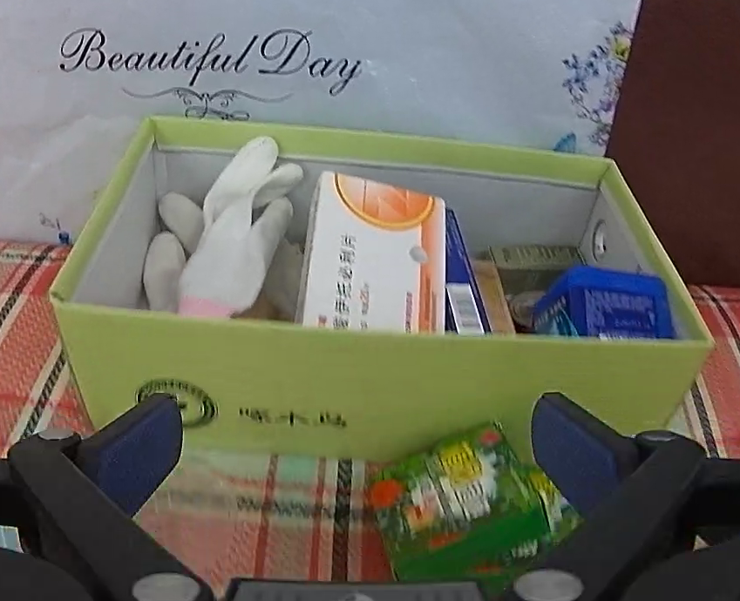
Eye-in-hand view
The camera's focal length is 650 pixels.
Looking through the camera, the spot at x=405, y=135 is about 14.2 inches away.
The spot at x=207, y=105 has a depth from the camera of 13.8 inches.
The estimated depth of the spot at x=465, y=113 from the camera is 14.0 inches.
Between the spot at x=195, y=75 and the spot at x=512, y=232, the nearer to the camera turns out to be the spot at x=195, y=75.
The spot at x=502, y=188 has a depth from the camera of 14.9 inches.
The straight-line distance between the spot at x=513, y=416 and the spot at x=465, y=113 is 7.0 inches.
